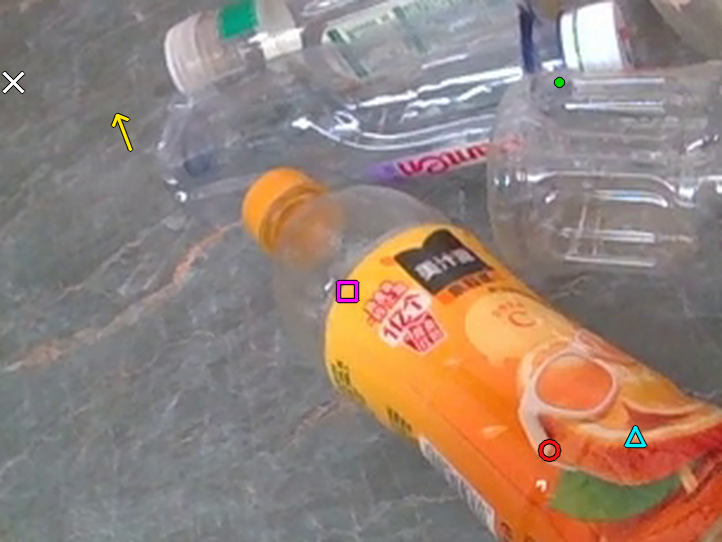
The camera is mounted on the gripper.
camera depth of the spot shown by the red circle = 22cm
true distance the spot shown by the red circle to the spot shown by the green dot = 11cm
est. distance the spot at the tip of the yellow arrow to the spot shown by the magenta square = 26cm
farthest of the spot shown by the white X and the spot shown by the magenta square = The spot shown by the white X
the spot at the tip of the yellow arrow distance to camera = 48cm
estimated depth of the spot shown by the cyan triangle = 21cm
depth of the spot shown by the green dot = 27cm
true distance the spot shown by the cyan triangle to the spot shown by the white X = 46cm
